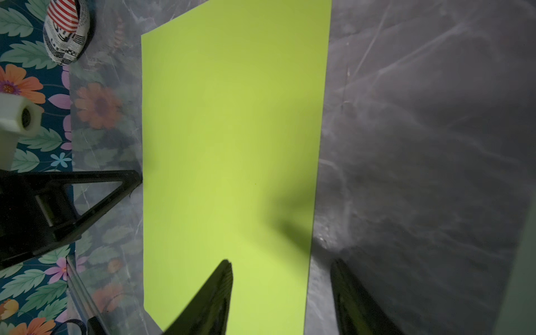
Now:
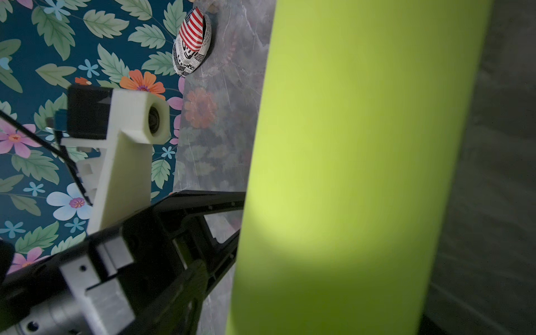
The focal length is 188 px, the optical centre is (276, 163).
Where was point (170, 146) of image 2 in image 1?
[62, 152]
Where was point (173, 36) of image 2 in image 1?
[43, 22]
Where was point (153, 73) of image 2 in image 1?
[20, 66]
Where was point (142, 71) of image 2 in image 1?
[3, 64]
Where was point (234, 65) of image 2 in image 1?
[117, 42]
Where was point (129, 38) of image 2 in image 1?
out of view
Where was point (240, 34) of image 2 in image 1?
[118, 13]
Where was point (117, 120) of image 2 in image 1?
out of view
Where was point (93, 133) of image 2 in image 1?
moved
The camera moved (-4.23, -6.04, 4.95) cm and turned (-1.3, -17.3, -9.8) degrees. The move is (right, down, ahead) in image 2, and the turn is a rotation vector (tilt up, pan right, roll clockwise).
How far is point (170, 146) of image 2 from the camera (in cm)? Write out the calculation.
In image 1: (62, 152)
Lens distortion: small
Corrected for the turn = (62, 152) rotated by (1.3, 17.3, 9.8) degrees = (164, 127)
Shift in y = 127 - 146 = -19 px
Pixels from centre = 127 - 163 = -36 px
Depth = (focal length · move down - pixels from centre · move ahead) / shift = (188 · (-6.04) - (-36) · 4.95) / (-19) = (-1135.52 - (-178.2)) / (-19) = -957.32 / (-19) = 50.4 cm
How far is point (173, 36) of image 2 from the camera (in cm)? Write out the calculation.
In image 1: (43, 22)
Lens distortion: small, but non-square pixels can throw off triangulation
Estimated depth ≈ 46.5 cm
